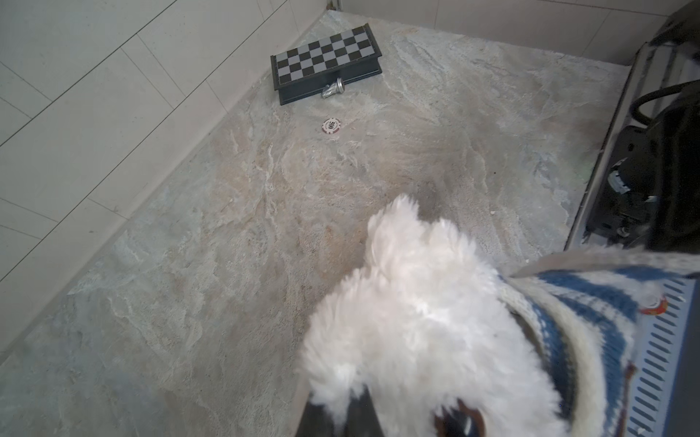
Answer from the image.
Prompt: How far back from the lens is the point at x=128, y=174 in metres? Digits only.
Response: 0.516

Prompt: The point at x=66, y=310 is how far from the camera in metres? Digits only.
Response: 0.463

Prompt: the camera and the point at x=122, y=66 less than 0.23 metres apart? Return a boolean.
Response: false

